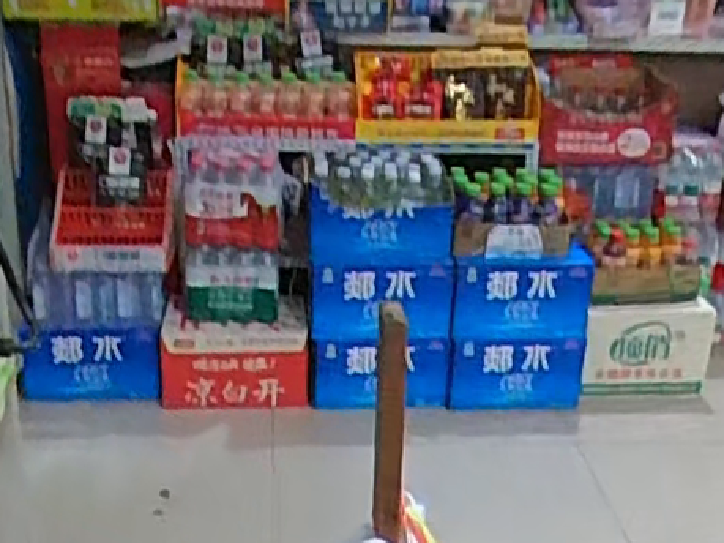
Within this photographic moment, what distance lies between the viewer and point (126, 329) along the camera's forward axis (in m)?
2.657

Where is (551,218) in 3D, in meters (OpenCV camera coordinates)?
(0.535, -0.149, 2.735)

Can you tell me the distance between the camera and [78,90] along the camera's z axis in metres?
2.769

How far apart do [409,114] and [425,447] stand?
0.970 meters

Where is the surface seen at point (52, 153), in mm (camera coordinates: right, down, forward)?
(-891, -339, 2743)

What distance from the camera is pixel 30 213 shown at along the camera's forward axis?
9.165 ft

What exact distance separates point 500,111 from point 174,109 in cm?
98.2

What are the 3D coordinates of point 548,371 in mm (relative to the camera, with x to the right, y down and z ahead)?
(523, 282, 2718)

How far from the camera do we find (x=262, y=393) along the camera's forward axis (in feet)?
8.973

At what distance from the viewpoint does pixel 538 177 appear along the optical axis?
279.0 centimetres

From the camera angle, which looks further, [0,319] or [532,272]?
[532,272]

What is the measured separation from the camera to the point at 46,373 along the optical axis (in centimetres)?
277.5

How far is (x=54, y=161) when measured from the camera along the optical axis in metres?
2.786

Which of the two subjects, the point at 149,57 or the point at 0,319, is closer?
the point at 0,319

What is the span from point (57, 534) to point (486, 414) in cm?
124.0

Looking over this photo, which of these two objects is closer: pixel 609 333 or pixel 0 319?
pixel 0 319

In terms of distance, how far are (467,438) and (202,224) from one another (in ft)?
3.064

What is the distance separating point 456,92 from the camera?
293.1 cm

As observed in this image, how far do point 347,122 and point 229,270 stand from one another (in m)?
0.556

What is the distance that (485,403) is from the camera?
8.982ft

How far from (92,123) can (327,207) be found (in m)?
0.756
